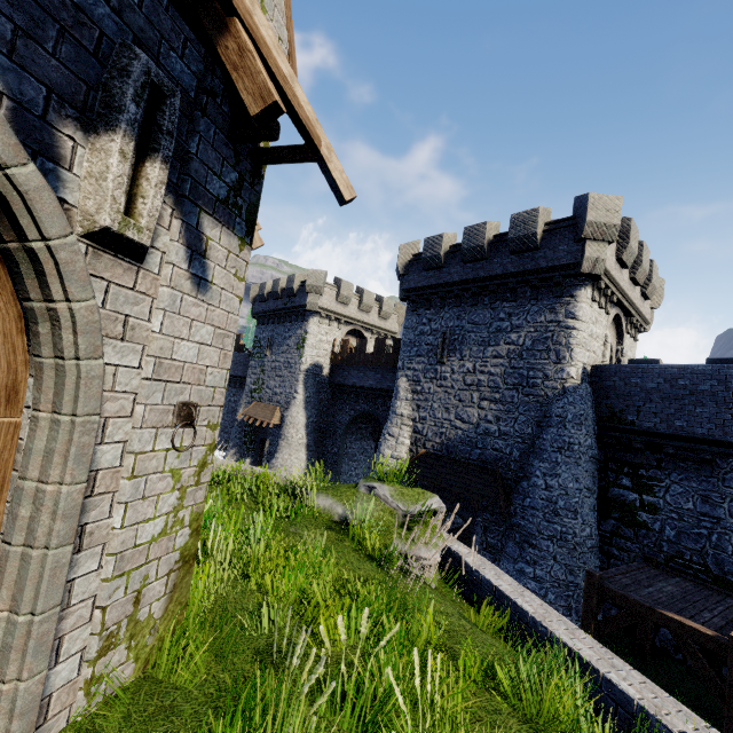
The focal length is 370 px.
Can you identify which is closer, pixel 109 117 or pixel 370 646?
pixel 109 117

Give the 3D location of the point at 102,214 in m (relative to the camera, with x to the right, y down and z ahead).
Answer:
(-1.65, -0.95, 2.29)

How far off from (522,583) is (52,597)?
15852mm

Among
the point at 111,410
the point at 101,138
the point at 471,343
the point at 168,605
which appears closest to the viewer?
the point at 101,138

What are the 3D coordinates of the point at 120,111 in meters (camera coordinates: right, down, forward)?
(-1.56, -1.62, 2.32)

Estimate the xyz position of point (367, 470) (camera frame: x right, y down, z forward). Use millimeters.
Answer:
(49, 8851, 31297)

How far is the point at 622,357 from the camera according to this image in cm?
1927

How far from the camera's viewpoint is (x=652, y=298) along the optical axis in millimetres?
21422

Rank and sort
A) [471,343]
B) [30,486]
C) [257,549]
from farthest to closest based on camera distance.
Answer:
[471,343] > [257,549] > [30,486]

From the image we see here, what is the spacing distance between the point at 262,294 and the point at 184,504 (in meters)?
33.2

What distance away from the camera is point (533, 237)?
53.1 feet

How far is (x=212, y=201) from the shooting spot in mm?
3229

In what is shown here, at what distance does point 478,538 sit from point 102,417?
56.3ft

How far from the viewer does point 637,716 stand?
3.78 metres

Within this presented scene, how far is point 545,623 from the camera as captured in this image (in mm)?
5016

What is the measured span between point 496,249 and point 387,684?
18.1 meters

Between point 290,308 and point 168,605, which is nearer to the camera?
point 168,605

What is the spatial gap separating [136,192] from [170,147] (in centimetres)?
45

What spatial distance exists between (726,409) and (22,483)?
56.4 ft

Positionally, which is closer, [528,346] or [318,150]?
[318,150]

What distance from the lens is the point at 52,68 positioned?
6.70 ft

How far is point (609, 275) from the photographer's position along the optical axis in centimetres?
1571

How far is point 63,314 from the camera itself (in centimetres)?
205
